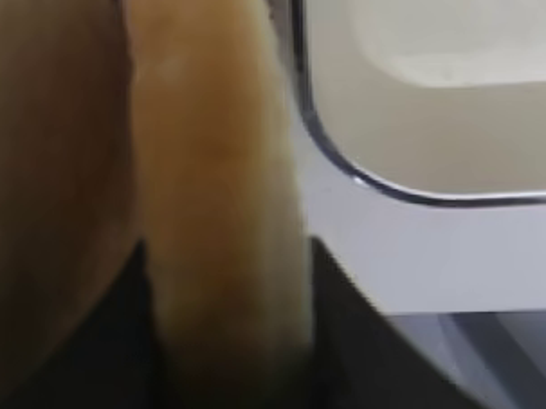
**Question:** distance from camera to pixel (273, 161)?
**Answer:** ~9 cm.

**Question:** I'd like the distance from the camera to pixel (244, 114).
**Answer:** ~9 cm.

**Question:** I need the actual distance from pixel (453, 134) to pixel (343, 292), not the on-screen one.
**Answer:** ~8 cm.

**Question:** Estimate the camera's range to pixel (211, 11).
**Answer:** ~9 cm.

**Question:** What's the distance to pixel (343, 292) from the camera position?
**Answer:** ~10 cm.

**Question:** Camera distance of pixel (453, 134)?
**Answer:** ~17 cm.

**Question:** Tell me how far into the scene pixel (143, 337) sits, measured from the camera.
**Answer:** ~9 cm.

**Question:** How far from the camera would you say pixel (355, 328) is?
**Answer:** ~9 cm.

